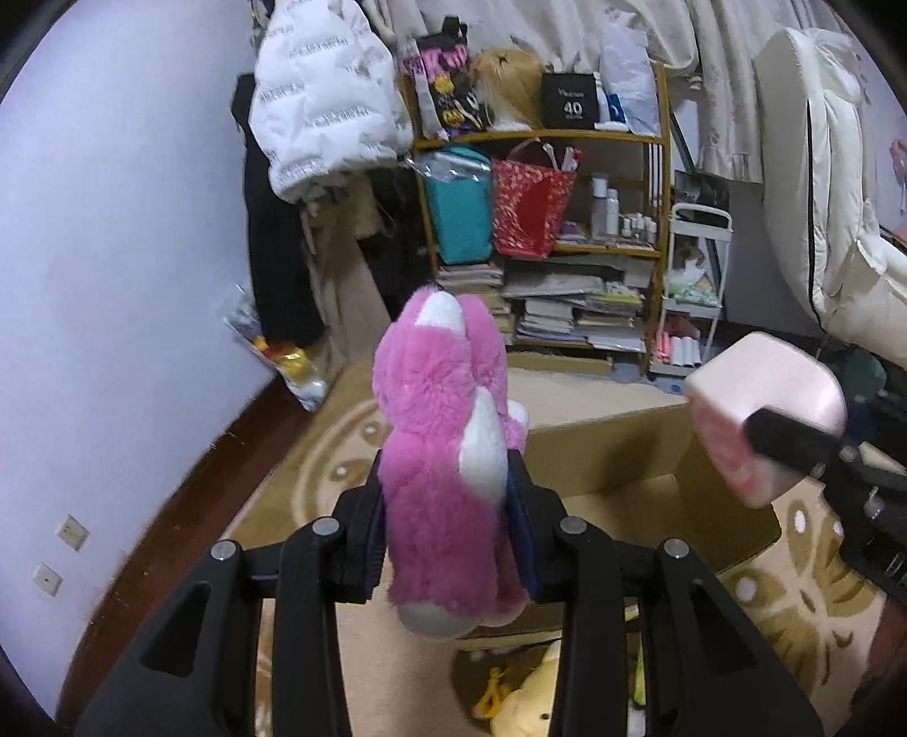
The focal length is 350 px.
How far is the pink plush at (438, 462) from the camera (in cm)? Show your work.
Real size ≈ 3.6 cm
Edges: (379, 466), (506, 458)
Size in pixels = √((506 - 379)² + (466 - 458)²) = 127 px
Distance = focal length × real size / size in pixels = 350 × 3.6 / 127 = 9.9 cm
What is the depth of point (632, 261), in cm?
90.9
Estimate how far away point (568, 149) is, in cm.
67.3
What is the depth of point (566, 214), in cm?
96.9
